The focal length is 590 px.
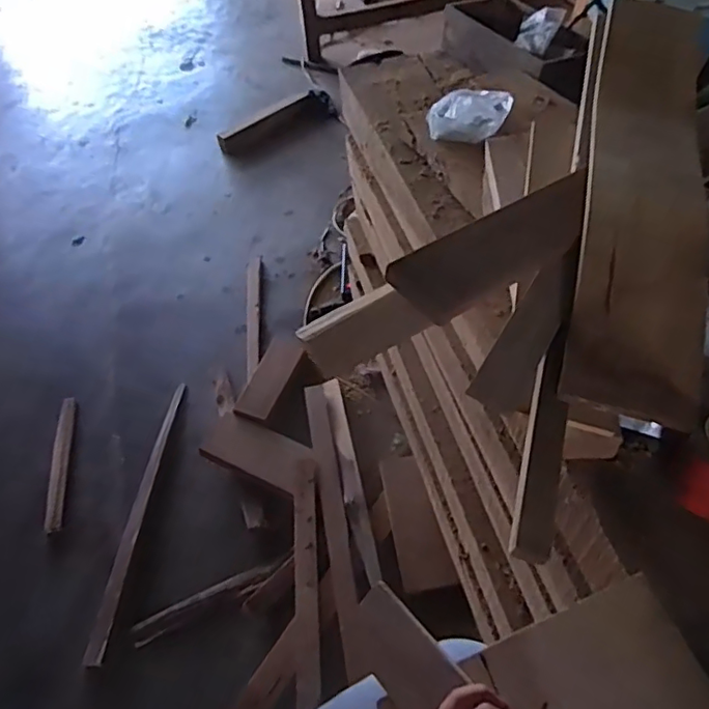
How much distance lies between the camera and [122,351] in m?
1.473

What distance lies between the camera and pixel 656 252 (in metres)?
0.567

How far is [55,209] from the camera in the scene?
1817 millimetres

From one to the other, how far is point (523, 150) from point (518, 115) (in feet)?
0.320

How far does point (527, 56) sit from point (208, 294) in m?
0.988

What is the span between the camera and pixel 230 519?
1.170m

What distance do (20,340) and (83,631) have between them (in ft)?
2.678

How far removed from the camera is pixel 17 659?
986 millimetres

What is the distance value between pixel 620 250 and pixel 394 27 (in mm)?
2154

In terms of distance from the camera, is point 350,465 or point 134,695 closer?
point 134,695

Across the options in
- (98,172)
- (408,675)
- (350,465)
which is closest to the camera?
(408,675)

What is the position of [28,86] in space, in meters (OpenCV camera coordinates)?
(-1.234, -1.014, 2.226)

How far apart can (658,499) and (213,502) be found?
2.897 feet

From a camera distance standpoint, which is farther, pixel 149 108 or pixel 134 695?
pixel 149 108

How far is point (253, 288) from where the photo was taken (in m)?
1.593

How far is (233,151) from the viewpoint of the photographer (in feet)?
6.363

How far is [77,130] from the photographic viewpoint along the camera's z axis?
207.1 cm

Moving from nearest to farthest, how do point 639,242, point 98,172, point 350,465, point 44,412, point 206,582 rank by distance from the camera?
1. point 639,242
2. point 206,582
3. point 350,465
4. point 44,412
5. point 98,172

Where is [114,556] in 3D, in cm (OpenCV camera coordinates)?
(-46.3, 38.9, 113.5)

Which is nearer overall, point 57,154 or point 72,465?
point 72,465

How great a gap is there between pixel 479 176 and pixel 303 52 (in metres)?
1.696

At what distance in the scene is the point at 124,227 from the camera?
1.783 metres

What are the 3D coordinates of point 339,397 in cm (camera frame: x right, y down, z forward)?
(-3.4, 9.6, 131.3)
